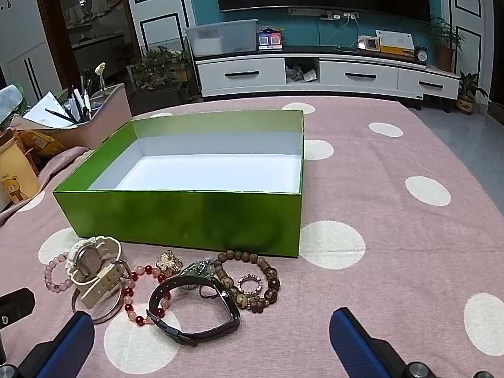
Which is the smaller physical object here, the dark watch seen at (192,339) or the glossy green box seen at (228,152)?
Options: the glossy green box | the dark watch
the dark watch
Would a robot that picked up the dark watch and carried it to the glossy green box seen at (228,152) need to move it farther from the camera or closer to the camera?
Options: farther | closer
farther
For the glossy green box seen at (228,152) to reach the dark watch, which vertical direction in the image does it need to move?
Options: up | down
down
